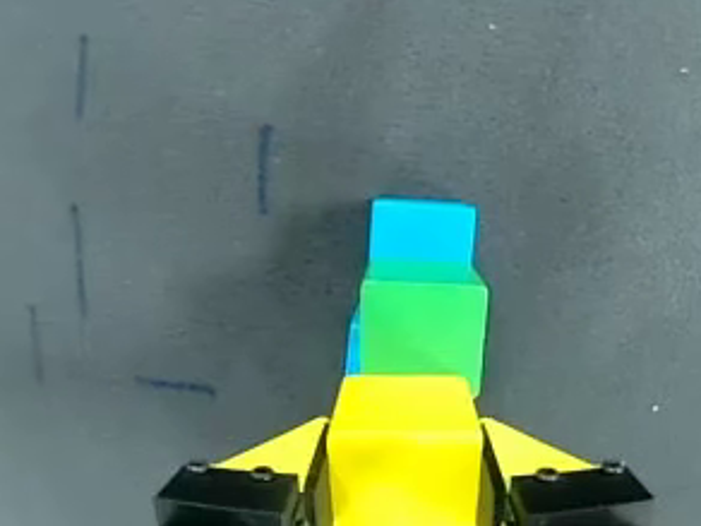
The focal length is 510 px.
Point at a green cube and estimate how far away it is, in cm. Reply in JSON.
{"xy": [418, 308], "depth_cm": 11.7}
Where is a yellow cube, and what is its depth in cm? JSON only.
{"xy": [404, 438], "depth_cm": 9.4}
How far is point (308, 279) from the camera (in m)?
0.18
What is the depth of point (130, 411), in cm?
18.6
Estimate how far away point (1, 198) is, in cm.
17.5
